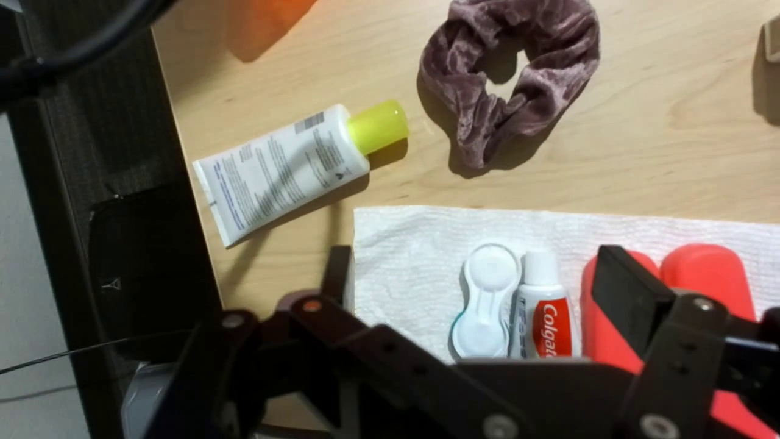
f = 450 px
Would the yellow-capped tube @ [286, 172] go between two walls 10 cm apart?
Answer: Yep.
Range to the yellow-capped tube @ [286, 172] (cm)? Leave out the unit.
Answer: 24.0
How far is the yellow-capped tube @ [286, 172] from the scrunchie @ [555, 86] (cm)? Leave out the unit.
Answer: 14.4
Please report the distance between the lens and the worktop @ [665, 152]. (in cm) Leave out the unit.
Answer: 24.0
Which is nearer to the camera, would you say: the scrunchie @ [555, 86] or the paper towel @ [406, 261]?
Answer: scrunchie
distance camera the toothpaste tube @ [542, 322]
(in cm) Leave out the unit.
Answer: 23.2
